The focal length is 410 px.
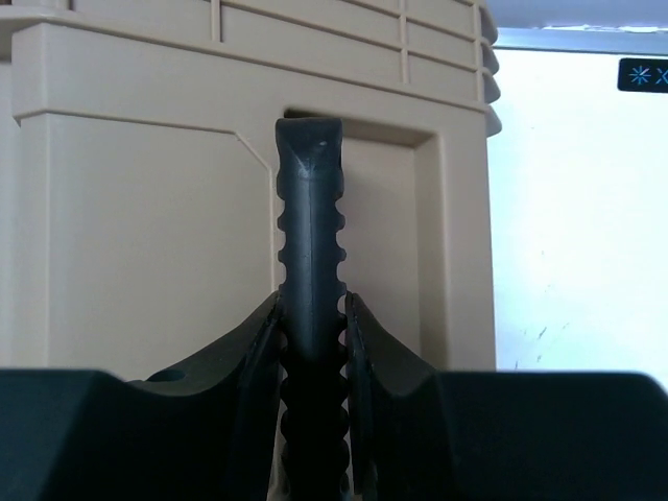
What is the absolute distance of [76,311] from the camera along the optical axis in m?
0.12

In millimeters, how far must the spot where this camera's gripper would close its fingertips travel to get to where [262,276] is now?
23

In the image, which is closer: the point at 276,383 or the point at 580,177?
the point at 276,383

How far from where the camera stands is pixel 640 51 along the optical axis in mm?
411

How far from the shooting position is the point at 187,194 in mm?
140

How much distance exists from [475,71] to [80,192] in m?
0.19

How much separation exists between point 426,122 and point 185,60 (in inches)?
4.36

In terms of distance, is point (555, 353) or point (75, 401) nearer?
point (75, 401)

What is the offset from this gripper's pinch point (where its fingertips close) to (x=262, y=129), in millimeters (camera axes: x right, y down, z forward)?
(-21, -65, 6)

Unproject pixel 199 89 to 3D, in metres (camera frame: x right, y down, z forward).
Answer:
(-0.047, -0.059, 0.142)

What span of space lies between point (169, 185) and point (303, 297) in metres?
0.06

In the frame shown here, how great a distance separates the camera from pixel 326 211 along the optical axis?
0.378 ft

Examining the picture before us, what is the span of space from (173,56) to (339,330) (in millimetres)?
107

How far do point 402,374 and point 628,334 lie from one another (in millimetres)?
433

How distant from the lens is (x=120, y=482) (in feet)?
0.12

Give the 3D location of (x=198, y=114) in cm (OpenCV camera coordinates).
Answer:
(-4.7, -5.0, 14.2)

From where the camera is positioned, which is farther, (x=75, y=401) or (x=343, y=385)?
(x=343, y=385)

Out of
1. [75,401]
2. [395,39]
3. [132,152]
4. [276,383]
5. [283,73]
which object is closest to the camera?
[75,401]

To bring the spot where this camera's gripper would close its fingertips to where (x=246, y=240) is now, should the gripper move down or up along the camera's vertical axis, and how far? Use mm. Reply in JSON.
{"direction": "up", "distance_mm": 22}

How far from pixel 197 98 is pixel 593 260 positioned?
1.354 ft

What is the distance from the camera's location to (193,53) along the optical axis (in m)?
0.14

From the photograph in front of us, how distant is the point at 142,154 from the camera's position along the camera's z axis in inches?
5.23

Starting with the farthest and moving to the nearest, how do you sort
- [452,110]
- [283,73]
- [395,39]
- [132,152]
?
[452,110]
[395,39]
[283,73]
[132,152]

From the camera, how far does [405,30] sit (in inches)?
7.38

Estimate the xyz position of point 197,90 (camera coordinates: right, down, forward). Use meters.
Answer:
(-0.048, -0.058, 0.142)

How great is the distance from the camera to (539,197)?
418mm

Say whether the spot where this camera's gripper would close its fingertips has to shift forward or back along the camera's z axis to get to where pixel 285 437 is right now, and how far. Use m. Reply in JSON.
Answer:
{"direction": "back", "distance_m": 0.037}
